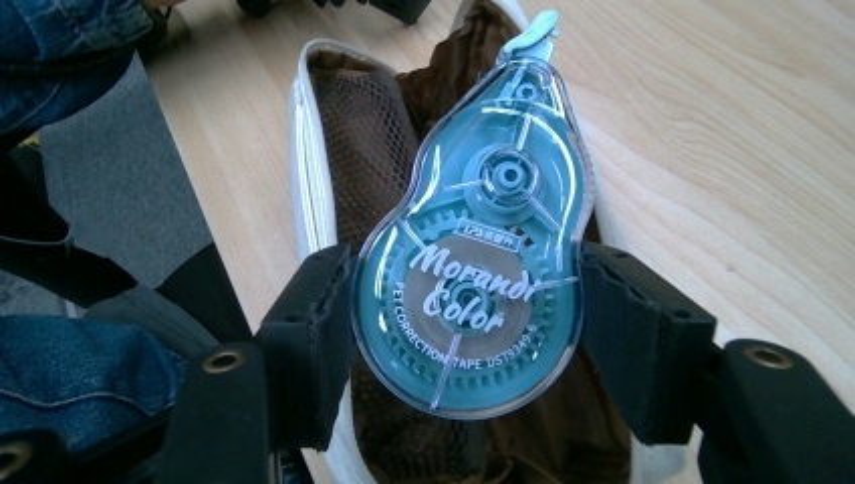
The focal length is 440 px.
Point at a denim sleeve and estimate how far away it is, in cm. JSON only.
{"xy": [71, 364], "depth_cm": 24.5}
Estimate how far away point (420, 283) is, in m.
0.09
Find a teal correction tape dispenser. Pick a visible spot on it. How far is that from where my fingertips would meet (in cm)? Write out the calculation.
Where the fingertips would meet: pixel (461, 267), depth ≈ 11.2 cm
Teal correction tape dispenser: pixel (474, 273), depth ≈ 9.4 cm
Forward = object depth - fingertip depth = 9.4 - 11.2 = -1.8 cm
Right of the fingertips ≈ 0.1 cm
Down from the fingertips ≈ 0.0 cm
Straight-line distance = √(forward² + right² + down²) = √((-1.8)² + 0.1² + 0.0²) = 1.8 cm
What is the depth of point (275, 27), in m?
0.35
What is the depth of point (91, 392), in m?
0.24
